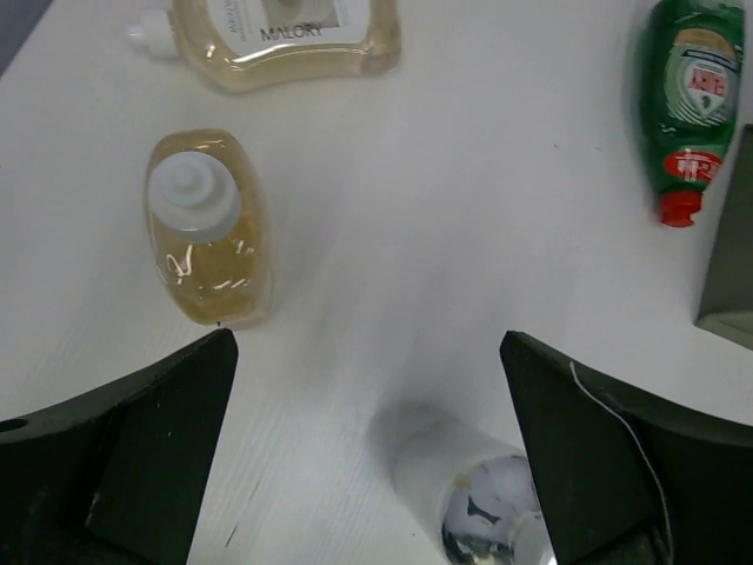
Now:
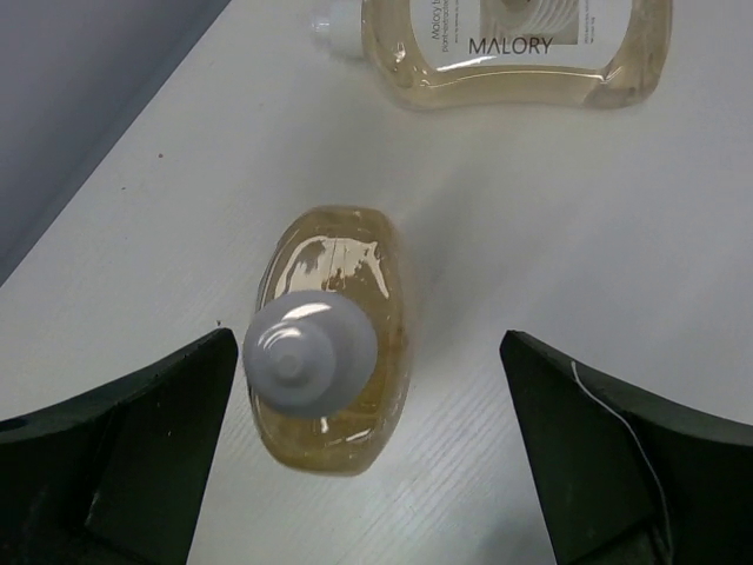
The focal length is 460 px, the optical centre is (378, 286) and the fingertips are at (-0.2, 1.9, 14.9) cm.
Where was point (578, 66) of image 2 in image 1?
[344, 42]
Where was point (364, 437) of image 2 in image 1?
[244, 285]
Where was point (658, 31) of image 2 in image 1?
[391, 12]
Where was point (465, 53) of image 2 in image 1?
[260, 41]
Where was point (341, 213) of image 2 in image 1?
[191, 133]
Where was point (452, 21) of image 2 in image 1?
[244, 18]
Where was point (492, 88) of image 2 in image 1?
[287, 68]
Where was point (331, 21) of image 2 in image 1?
[143, 29]
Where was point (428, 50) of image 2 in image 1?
[231, 41]
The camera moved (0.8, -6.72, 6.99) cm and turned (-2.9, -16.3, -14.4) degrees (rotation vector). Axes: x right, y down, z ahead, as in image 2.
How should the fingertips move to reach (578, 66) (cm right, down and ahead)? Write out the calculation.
Same point in image 1: (344, 42)
Lens distortion: small
Without the rotation = (344, 42) rotated by (2.9, 16.3, 14.4) degrees = (546, 17)
Disparity in y = 17 − 66 = -49 px
Pixels from centre = 17 − 286 = -269 px
Depth = (focal length × move down − pixels from centre × move ahead) ÷ disparity = (460 × (-6.72) − (-269) × 6.99) ÷ (-49) = (-3091.2 − (-1880.31)) ÷ (-49) = -1210.89 ÷ (-49) = 24.7 cm
Right of the camera ≈ 10.9 cm
Down from the camera ≈ -12.0 cm
Offset = (right, down, depth) − fingertips = (10.9, -12.0, 24.7) − (-0.2, 1.9, 14.9) = (11.1, -13.9, 9.8) cm
Between the fingers? no
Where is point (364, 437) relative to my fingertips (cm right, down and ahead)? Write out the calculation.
Same point in image 1: (244, 285)
Lens distortion: small
Without the rotation = (244, 285) rotated by (2.9, 16.3, 14.4) degrees = (384, 246)
Disparity in y = 246 − 437 = -191 px
Pixels from centre = 246 − 286 = -40 px
Depth = (focal length × move down − pixels from centre × move ahead) ÷ disparity = (460 × (-6.72) − (-40) × 6.99) ÷ (-191) = (-3091.2 − (-279.6)) ÷ (-191) = -2811.6 ÷ (-191) = 14.7 cm
Right of the camera = (x − centre x) × depth ÷ focal length = (364 − 378) × 14.7 ÷ 460 = -0.4 cm
Down from the camera = (y − centre y) × depth ÷ focal length = (437 − 286) × 14.7 ÷ 460 = 4.8 cm
Offset = (right, down, depth) − fingertips = (-0.4, 4.8, 14.7) − (-0.2, 1.9, 14.9) = (-0.2, 2.9, -0.2) cm
Between the fingers? maybe
